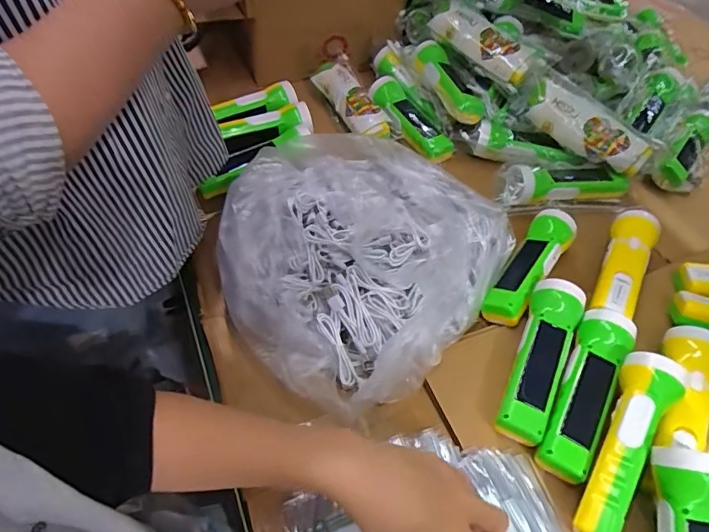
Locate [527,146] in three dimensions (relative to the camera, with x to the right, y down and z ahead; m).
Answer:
(0.252, -0.174, 0.707)

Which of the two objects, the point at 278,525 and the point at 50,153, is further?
the point at 278,525

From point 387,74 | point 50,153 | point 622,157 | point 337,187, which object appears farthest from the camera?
point 387,74

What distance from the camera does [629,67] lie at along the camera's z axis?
76.0 centimetres

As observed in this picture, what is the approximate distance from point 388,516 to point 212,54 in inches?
43.07

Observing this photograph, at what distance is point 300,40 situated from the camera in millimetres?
999

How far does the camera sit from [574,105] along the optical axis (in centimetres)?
67.5

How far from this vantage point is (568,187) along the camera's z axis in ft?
2.17

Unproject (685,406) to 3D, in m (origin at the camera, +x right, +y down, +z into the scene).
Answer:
(0.304, 0.129, 0.447)

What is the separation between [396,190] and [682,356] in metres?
0.34

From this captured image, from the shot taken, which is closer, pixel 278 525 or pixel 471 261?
pixel 278 525

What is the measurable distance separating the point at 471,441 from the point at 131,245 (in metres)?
0.36

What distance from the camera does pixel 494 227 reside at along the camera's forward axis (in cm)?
53.4

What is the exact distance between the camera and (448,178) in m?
0.59

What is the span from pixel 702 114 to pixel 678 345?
502 mm

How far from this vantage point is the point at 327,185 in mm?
564

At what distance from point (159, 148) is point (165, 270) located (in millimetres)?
127

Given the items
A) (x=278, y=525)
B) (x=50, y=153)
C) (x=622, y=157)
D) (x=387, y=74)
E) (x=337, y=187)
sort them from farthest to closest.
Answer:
(x=387, y=74), (x=622, y=157), (x=337, y=187), (x=278, y=525), (x=50, y=153)

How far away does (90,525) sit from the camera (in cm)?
32.1

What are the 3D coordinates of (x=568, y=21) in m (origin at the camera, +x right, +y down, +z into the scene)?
(0.370, -0.422, 0.842)

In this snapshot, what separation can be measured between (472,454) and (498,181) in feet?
1.24

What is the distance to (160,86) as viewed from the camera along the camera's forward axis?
17.85 inches
